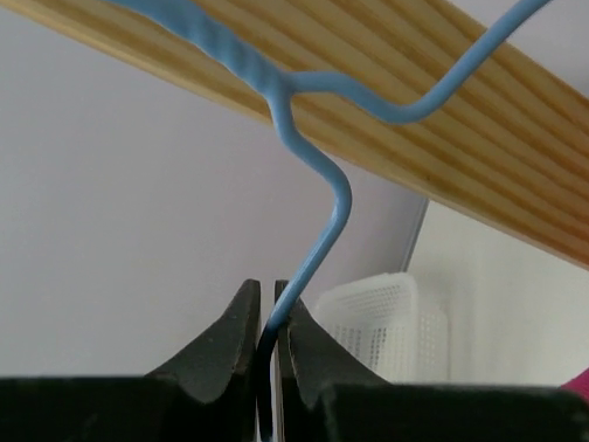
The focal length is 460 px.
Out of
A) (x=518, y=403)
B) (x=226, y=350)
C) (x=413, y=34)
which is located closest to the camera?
(x=518, y=403)

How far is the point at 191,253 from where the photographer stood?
0.729 m

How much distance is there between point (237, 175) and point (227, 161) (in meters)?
0.029

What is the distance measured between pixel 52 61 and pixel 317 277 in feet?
1.764

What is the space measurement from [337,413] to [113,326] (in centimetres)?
73.2

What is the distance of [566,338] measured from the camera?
525 millimetres

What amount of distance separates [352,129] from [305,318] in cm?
4.7

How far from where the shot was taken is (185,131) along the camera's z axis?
706 mm

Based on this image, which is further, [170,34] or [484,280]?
[484,280]

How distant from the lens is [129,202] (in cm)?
68.3

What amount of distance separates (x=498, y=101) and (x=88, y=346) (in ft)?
2.296

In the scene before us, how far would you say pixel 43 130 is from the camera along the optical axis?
627mm

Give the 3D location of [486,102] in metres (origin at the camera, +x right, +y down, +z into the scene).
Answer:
(0.053, -0.033, 0.127)

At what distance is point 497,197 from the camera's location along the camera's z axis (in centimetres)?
13.4

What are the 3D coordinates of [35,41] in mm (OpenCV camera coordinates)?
(-354, -245, 611)

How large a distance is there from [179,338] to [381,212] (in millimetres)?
427

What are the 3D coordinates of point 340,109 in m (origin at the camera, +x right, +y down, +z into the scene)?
(0.011, -0.027, 0.111)

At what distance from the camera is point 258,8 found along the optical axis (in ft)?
0.322

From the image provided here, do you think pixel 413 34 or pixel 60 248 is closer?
pixel 413 34

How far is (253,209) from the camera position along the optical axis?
30.07 inches

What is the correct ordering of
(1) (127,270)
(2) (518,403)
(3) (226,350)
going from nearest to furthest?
1. (2) (518,403)
2. (3) (226,350)
3. (1) (127,270)

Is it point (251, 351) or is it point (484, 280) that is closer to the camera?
point (251, 351)

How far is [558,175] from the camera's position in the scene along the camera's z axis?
0.142 metres
